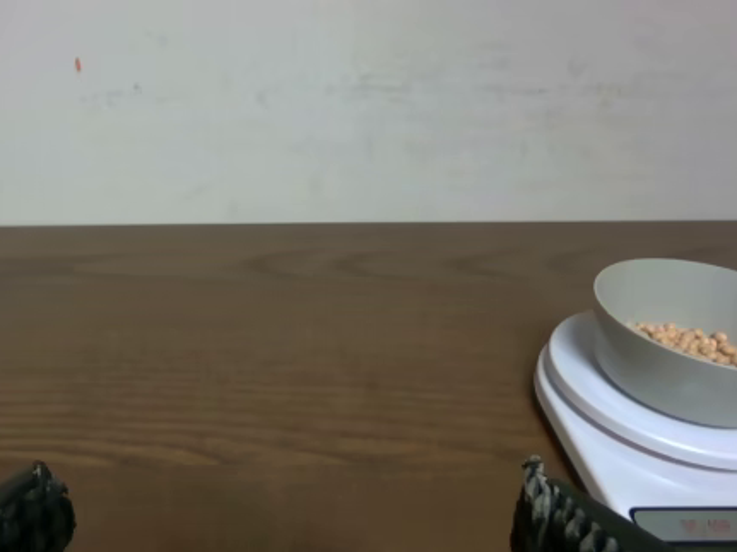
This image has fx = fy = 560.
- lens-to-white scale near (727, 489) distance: 27.1 cm
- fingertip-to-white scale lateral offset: 21.3 cm to the right
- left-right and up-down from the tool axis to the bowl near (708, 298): 25.6 cm to the right; 7.3 cm down
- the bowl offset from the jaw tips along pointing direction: 24.1 cm
